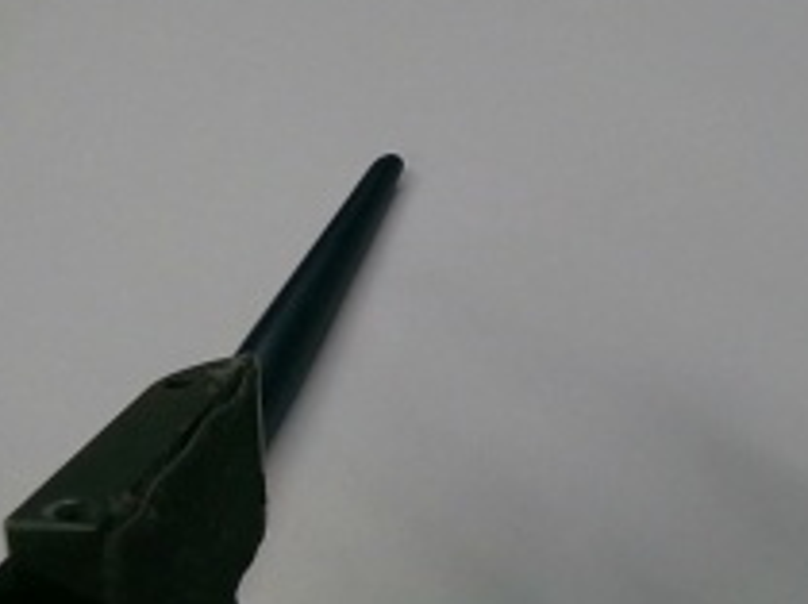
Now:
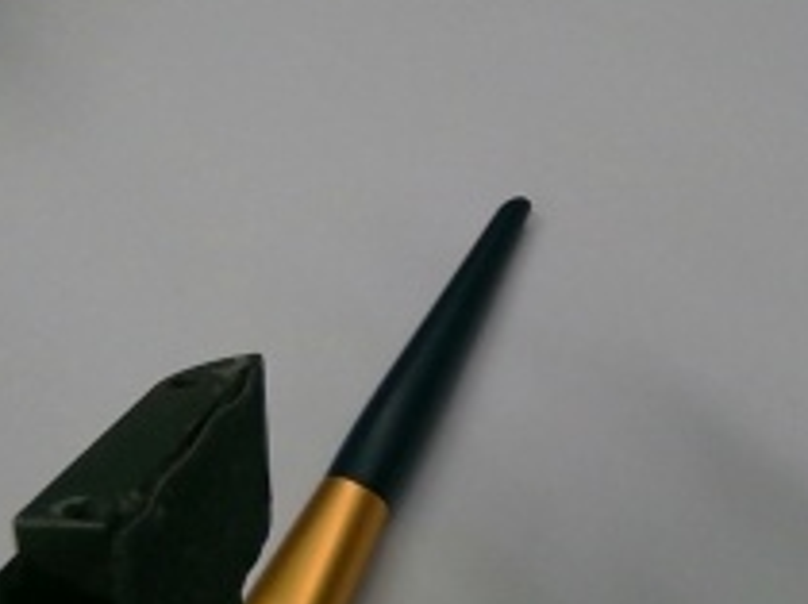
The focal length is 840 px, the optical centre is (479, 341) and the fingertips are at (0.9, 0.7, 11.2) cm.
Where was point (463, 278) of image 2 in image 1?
[328, 240]
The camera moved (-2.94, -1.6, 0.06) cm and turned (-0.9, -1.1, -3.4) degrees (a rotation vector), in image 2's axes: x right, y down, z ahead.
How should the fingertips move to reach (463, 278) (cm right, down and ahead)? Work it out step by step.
Match in image 1: (328, 240)
Lens distortion: small
With the camera's turn undone = (328, 240) rotated by (0.9, 1.1, 3.4) degrees = (351, 219)
Shift in x = 351 − 463 = -112 px
Pixels from centre = 351 − 479 = -128 px
Depth = (focal length × move right − pixels from centre × move ahead) ÷ shift = (840 × (-2.94) − (-128) × 0.06) ÷ (-112) = (-2469.6 − (-7.68)) ÷ (-112) = -2461.92 ÷ (-112) = 22.0 cm
Right of the camera = (x − centre x) × depth ÷ focal length = (463 − 479) × 22.0 ÷ 840 = -0.4 cm
Down from the camera = (y − centre y) × depth ÷ focal length = (278 − 341) × 22.0 ÷ 840 = -1.6 cm
From the fingertips = (right, down, depth) − fingertips = (-0.4, -1.6, 22.0) − (0.9, 0.7, 11.2) = (-1.3, -2.3, 10.8) cm
If I closed now, would that point be between the fingertips? no
